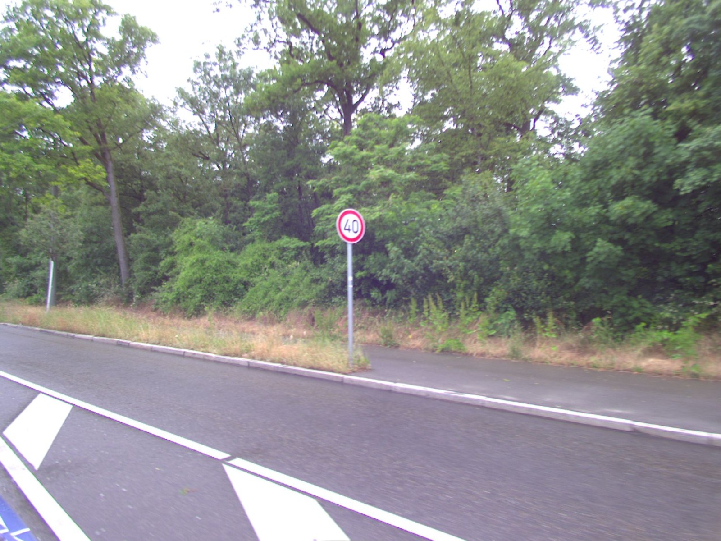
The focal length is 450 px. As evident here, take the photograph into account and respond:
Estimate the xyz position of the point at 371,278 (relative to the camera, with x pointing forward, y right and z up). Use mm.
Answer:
(15039, 356, -261)

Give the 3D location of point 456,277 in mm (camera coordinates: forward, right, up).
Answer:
(12729, 2688, -187)

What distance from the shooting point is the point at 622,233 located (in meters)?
10.4

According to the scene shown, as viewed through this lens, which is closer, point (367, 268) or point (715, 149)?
point (715, 149)

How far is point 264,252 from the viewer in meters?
20.5

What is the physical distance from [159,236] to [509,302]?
822 inches

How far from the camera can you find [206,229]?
850 inches

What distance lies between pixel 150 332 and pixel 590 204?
11.5m

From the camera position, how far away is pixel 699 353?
819 cm

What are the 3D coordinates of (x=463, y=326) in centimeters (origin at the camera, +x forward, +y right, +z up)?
(1153, 259, -139)

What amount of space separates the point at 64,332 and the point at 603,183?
1576 centimetres

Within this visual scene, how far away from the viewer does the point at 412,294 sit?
13.3m

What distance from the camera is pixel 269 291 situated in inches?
696

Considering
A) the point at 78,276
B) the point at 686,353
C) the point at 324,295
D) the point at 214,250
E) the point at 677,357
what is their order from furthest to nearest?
1. the point at 78,276
2. the point at 214,250
3. the point at 324,295
4. the point at 677,357
5. the point at 686,353

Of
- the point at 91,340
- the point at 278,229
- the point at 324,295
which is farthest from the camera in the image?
the point at 278,229

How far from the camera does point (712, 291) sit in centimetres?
1010

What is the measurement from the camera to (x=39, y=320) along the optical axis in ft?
52.0

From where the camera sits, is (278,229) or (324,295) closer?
(324,295)

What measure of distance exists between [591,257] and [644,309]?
1.68 m

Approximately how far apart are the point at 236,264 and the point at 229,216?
808 inches

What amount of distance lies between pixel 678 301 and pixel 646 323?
912mm

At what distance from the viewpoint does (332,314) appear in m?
15.8

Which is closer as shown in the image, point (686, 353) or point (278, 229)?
point (686, 353)
